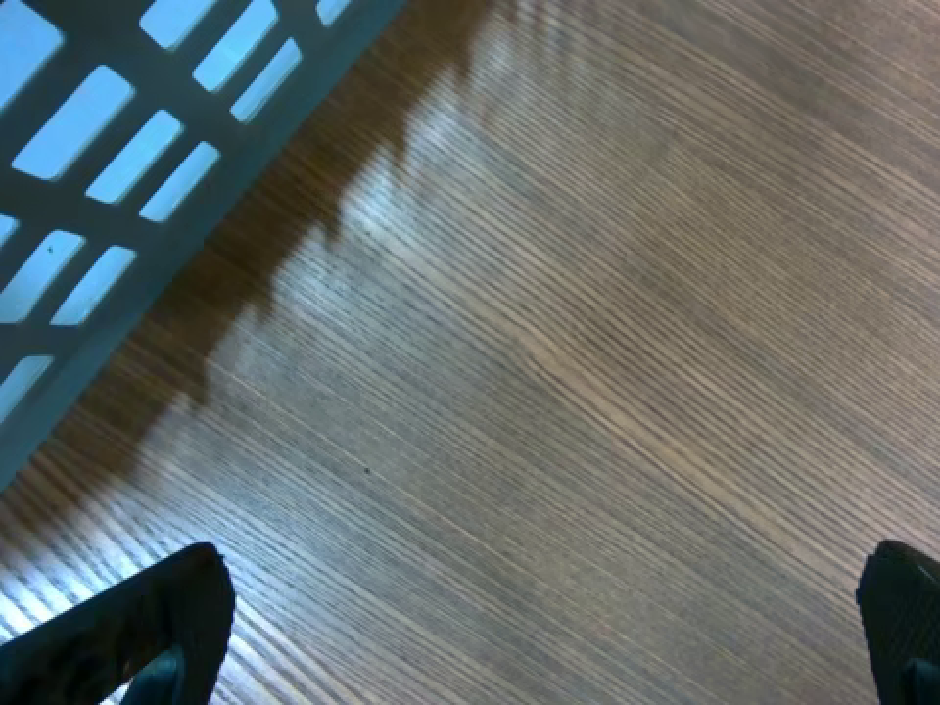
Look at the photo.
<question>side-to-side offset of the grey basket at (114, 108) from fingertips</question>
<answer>left by 96 millimetres</answer>
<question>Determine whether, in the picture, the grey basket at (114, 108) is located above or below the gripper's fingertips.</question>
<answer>above</answer>
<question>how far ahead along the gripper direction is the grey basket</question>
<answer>78 millimetres</answer>
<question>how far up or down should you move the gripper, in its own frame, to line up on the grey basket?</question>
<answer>up by 60 millimetres</answer>
